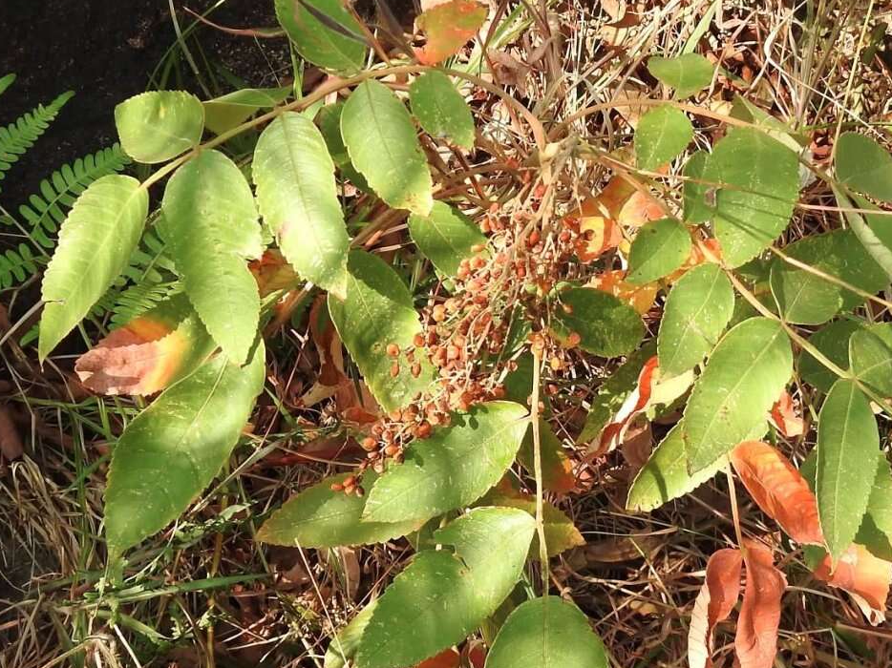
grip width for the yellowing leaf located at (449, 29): 1.6cm.
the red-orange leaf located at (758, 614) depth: 58.0cm.
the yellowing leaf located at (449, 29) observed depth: 54.3cm.
